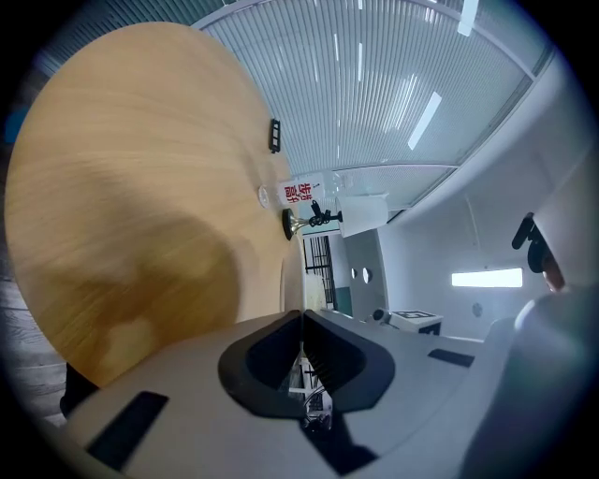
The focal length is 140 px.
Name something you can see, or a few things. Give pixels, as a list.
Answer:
- plate [291, 276]

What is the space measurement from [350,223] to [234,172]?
0.384 meters

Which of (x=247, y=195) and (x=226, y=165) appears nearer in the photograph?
(x=226, y=165)

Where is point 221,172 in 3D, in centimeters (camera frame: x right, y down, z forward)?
(-12.1, -10.4, 19.2)

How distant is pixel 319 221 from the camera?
0.534 meters

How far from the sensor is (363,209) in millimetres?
467

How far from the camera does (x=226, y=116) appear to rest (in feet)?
0.612

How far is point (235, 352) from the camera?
54mm

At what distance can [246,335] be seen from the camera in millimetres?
70

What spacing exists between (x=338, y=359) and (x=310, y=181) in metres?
0.316

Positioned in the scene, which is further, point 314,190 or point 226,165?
point 314,190

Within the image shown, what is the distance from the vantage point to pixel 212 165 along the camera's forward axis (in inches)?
6.80

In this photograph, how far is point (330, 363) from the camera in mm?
71

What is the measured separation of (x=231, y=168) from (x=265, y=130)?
27.6 centimetres

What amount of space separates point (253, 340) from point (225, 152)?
0.844 ft

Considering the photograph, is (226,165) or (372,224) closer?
(226,165)

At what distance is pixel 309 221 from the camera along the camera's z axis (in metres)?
0.543

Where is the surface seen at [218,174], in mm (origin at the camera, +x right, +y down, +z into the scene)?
(-123, -99, 187)
